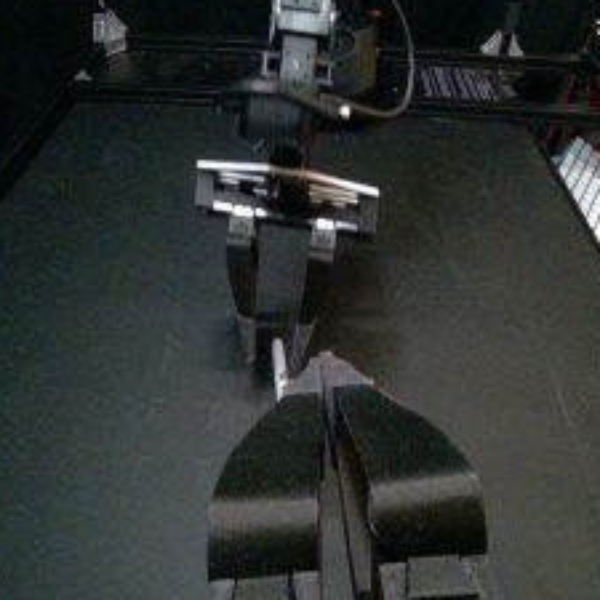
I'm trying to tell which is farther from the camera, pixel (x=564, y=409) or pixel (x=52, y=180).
pixel (x=52, y=180)
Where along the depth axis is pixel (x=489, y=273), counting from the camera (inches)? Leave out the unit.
17.6
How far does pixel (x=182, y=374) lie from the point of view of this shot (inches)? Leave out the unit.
14.6
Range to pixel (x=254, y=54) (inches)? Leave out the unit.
30.2
